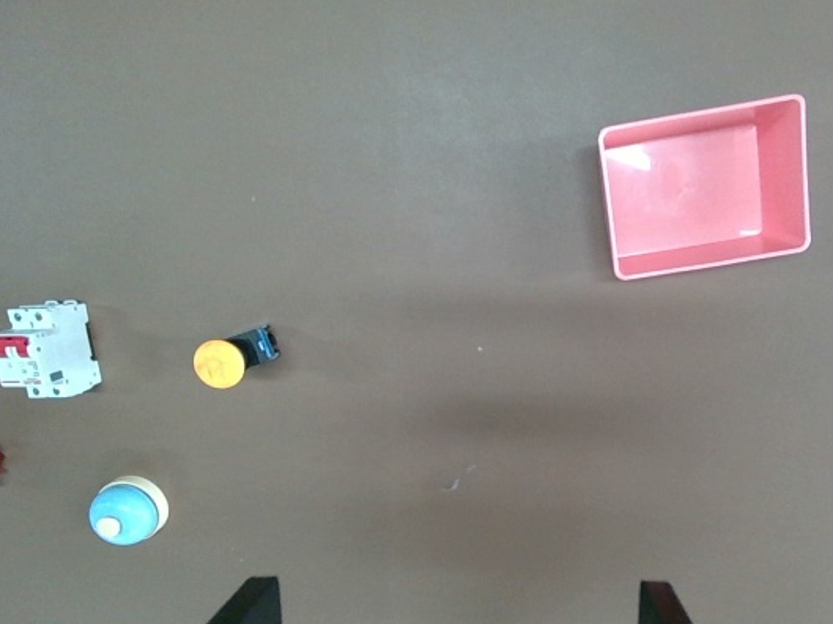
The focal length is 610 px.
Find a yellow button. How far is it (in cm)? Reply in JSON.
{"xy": [219, 361], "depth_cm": 47.2}
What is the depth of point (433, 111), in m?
0.491
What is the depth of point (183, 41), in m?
0.481
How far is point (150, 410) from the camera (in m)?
0.566
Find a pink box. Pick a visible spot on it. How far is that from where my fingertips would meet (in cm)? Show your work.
Where the fingertips would meet: pixel (466, 596), depth: about 16.4 cm
Pink box: pixel (704, 259), depth: about 47.6 cm
Forward = object depth - fingertip depth = 47.6 - 16.4 = 31.2 cm
Right of the fingertips: about 16.6 cm
Down from the fingertips: about -15.0 cm
Total distance = sqrt(forward^2 + right^2 + down^2) = sqrt(31.2^2 + 16.6^2 + (-15.0)^2) = 38.4 cm
